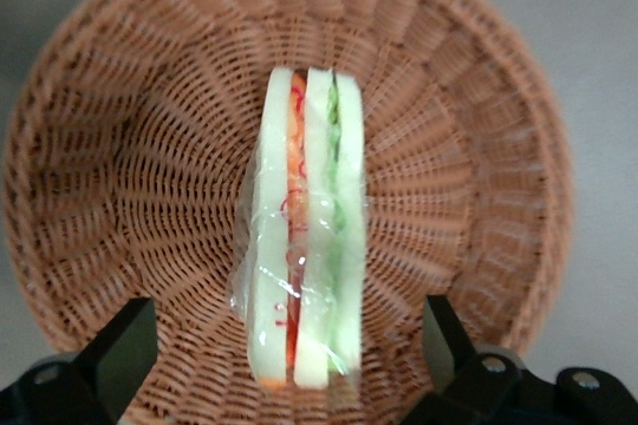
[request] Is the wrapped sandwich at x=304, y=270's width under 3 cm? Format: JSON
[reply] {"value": false}
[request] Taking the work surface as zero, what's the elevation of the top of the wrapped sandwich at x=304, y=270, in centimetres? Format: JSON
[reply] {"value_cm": 10.5}
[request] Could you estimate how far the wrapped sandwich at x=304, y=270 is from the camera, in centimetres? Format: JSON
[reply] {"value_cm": 20.0}
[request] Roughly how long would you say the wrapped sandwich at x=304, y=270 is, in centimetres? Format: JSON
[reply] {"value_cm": 14.8}
